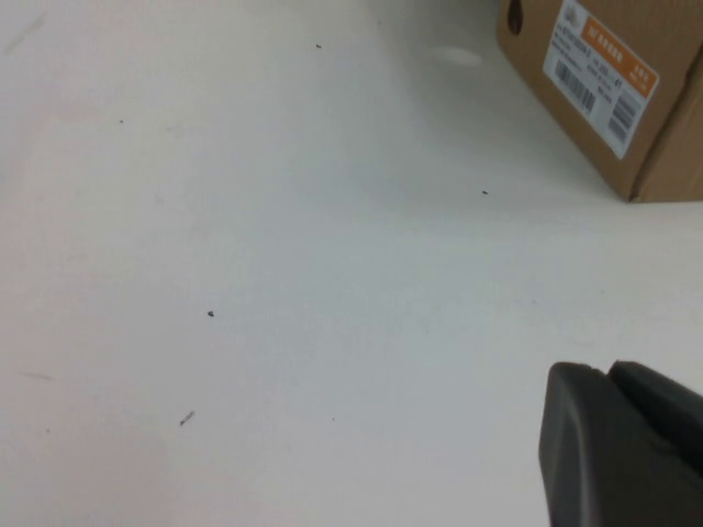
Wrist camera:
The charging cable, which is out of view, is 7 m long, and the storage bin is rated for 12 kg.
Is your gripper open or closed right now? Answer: It looks closed, as the two dark fingers at the lower right appear to be touching.
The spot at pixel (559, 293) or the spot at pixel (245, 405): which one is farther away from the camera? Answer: The spot at pixel (559, 293).
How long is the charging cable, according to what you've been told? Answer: The charging cable is 7 m long.
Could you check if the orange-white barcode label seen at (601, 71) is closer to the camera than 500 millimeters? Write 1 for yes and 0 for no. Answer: 1
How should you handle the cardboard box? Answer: Grip its sides without crushing it.
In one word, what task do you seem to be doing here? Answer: Unclear
